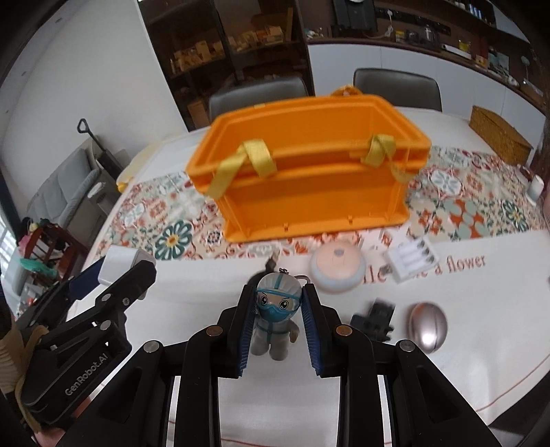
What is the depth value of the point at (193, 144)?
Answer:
The point at (193, 144) sits about 633 mm away.
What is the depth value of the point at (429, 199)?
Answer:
The point at (429, 199) sits about 311 mm away.
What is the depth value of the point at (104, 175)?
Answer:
The point at (104, 175) sits about 1446 mm away.
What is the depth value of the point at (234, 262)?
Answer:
The point at (234, 262) sits about 313 mm away.
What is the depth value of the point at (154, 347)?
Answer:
The point at (154, 347) sits about 61 mm away.
